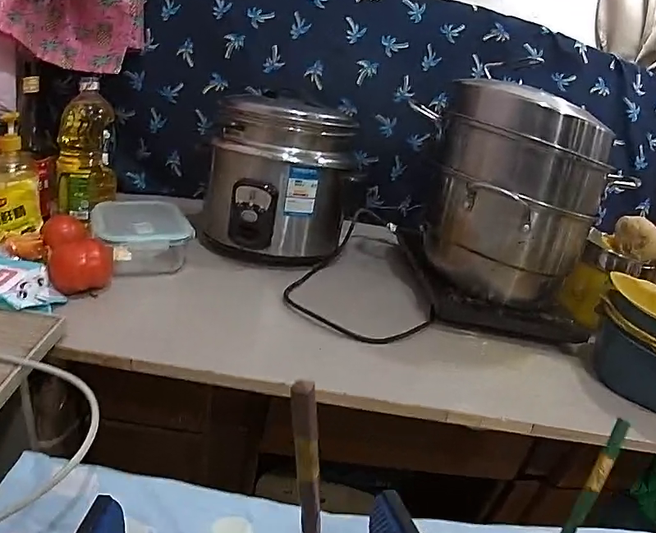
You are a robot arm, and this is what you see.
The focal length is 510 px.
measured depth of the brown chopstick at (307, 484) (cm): 17.0
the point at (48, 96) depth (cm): 94.7
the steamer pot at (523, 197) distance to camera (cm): 67.8
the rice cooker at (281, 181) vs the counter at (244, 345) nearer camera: counter
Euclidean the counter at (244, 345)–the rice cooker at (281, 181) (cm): 28.4
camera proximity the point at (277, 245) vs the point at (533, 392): point at (533, 392)
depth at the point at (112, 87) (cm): 99.1
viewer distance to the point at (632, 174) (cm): 95.2
